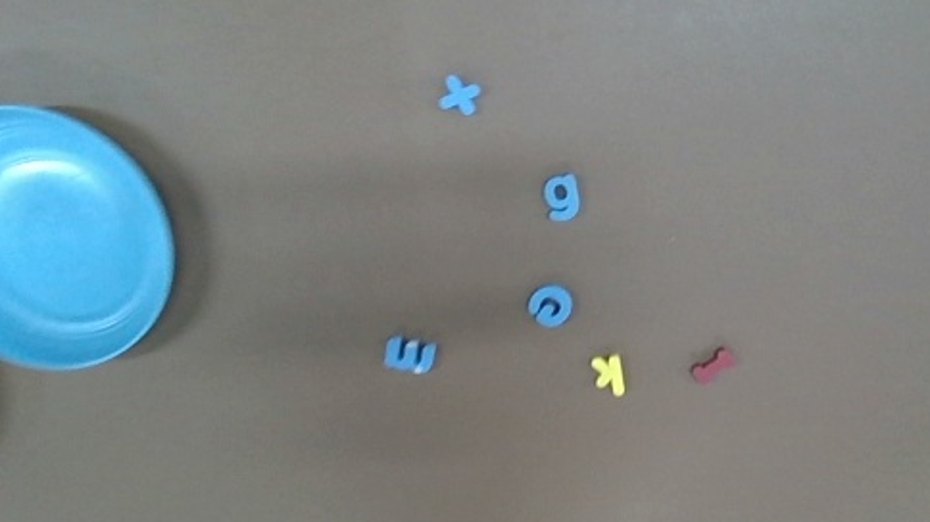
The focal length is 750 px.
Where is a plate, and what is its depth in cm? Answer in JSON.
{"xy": [64, 238], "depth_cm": 55.9}
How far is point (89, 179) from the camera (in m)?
0.546
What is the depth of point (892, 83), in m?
0.526
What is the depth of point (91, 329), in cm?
57.2
